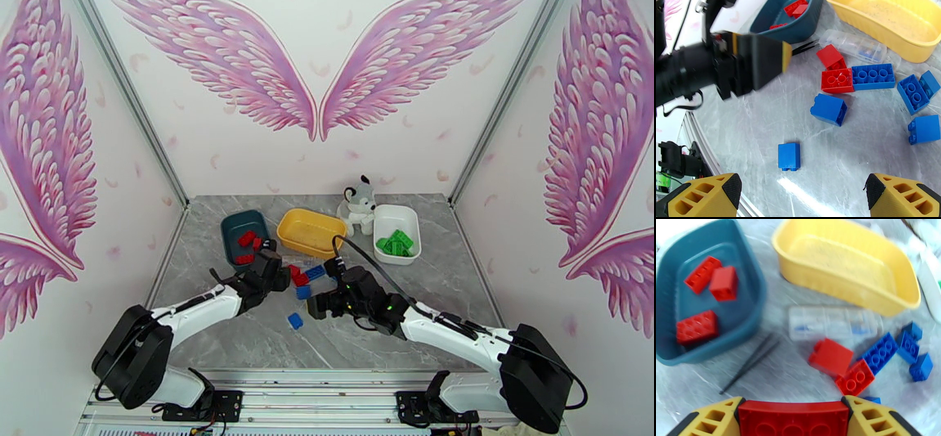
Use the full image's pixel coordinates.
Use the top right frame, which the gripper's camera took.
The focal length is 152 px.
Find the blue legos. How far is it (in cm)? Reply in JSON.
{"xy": [829, 109], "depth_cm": 19.7}
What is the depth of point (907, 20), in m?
0.202
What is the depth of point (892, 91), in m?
0.193
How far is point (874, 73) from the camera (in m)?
0.194
